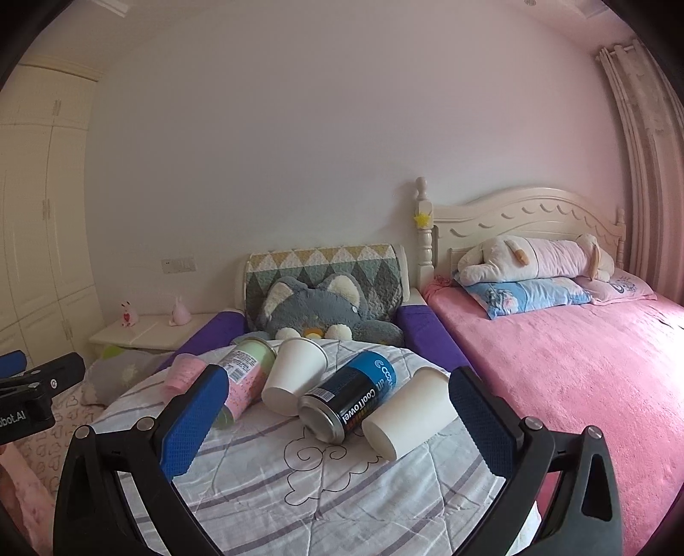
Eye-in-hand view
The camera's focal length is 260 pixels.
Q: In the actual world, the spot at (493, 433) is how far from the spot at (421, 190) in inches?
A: 46.6 in
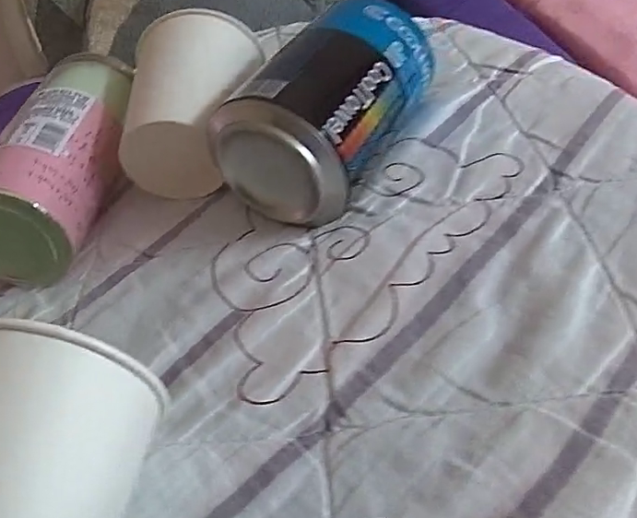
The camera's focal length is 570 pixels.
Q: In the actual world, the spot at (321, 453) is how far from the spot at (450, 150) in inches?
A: 6.2 in
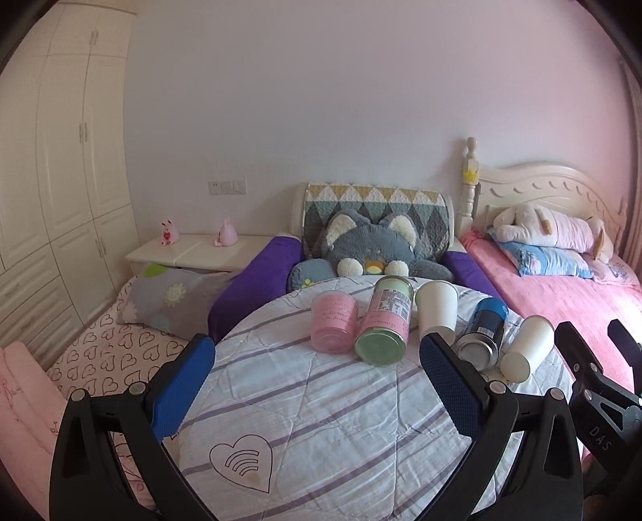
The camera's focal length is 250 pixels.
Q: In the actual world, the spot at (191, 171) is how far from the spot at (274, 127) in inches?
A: 23.5 in
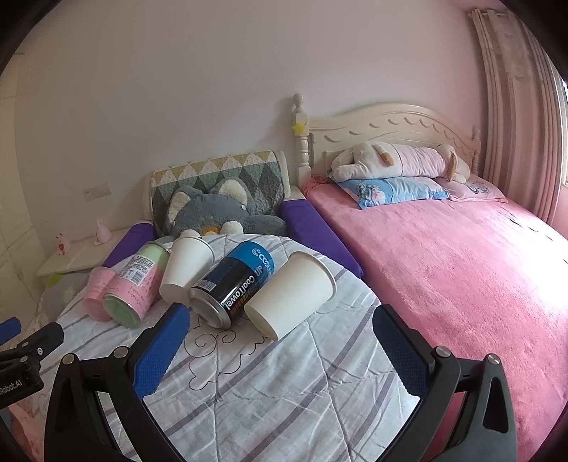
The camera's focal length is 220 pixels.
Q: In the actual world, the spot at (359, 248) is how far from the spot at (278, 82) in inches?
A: 37.3 in
